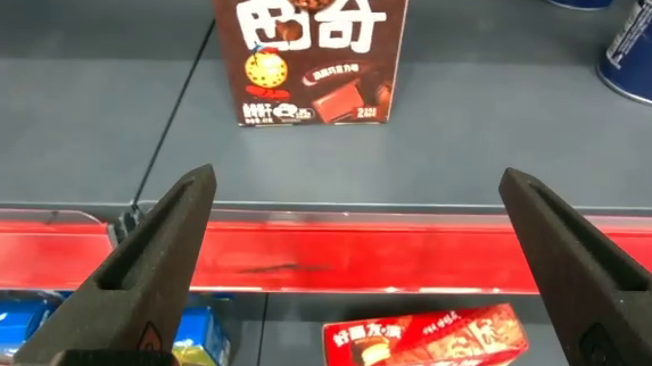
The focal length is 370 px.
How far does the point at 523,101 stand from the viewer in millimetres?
238

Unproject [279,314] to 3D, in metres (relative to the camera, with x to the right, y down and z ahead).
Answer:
(-0.070, 0.198, 0.560)

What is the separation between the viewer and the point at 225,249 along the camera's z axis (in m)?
0.186

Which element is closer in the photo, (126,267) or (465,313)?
(126,267)

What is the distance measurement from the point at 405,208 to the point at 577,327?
10.8 centimetres

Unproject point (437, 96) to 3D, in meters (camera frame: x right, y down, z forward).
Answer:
(0.073, -0.057, 0.242)

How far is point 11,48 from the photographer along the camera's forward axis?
0.283 metres

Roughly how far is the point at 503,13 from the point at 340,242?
255 millimetres

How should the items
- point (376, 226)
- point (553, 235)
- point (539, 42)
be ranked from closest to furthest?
1. point (553, 235)
2. point (376, 226)
3. point (539, 42)

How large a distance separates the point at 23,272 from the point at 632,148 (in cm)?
34.7

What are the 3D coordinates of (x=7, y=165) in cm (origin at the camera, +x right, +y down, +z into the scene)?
(-17.6, -1.0, 20.9)

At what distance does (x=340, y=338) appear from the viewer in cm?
43.5

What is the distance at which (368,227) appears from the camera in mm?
178

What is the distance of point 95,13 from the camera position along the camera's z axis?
31.3 cm

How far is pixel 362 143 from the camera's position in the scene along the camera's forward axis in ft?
0.706

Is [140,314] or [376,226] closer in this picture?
[140,314]

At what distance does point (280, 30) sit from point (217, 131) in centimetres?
7.5

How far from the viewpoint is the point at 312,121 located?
22.0 centimetres

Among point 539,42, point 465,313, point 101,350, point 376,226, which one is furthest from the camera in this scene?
point 465,313

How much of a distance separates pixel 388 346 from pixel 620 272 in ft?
1.271

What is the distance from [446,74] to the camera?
256 millimetres

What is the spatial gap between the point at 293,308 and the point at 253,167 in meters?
0.413
